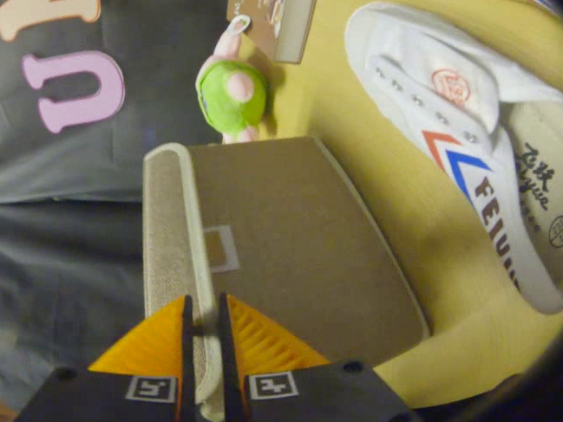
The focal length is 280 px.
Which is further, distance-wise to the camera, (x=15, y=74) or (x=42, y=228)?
(x=42, y=228)

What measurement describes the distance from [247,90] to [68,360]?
45.50 inches

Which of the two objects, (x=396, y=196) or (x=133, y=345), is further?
(x=396, y=196)

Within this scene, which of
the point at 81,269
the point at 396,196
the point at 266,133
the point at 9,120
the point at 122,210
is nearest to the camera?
the point at 396,196

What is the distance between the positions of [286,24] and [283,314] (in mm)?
339

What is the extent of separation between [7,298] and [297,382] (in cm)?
133.9

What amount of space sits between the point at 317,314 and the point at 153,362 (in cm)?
11.5

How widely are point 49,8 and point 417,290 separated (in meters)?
0.986

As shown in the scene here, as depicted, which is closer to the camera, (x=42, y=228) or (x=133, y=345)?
(x=133, y=345)

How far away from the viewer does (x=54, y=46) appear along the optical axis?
0.472 metres

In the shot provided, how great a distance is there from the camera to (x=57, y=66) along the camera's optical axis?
20.94 inches

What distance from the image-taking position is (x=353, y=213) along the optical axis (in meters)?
0.241

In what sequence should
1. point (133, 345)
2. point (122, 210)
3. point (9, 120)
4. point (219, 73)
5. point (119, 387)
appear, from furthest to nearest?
1. point (122, 210)
2. point (9, 120)
3. point (219, 73)
4. point (133, 345)
5. point (119, 387)

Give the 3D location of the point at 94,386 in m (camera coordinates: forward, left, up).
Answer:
(0.055, 0.049, -0.064)

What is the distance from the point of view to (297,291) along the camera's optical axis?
181 mm

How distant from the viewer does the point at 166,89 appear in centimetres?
73.4

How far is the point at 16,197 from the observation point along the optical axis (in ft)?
3.042

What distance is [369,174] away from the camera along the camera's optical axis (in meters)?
0.275

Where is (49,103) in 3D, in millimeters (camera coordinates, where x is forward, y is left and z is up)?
(627, 730, 399)

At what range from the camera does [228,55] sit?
398 millimetres

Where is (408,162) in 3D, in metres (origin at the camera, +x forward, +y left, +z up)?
(0.226, -0.111, 0.044)

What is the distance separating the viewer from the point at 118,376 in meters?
0.064

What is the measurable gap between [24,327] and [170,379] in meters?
1.234
